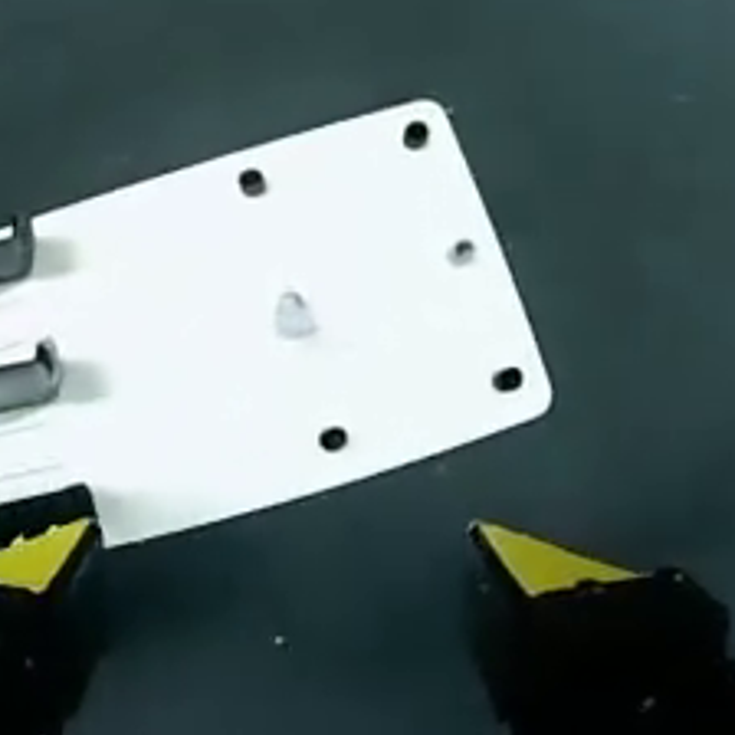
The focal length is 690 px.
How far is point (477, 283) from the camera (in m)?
0.304
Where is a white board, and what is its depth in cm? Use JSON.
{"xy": [218, 401], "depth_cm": 29.6}
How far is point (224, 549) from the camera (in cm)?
28.9
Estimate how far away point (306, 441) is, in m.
0.290
